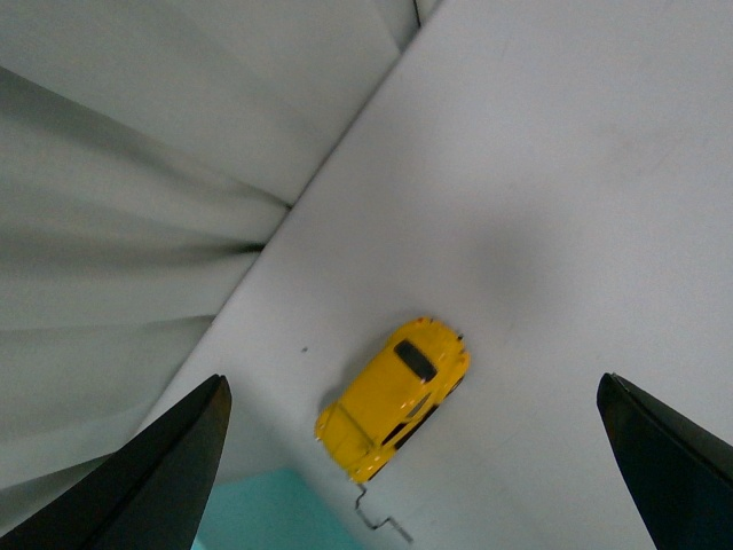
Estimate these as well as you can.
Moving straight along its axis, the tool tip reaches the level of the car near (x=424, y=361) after 4.4 in.
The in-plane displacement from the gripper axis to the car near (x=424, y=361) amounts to 0.9 in right and 3.5 in down.
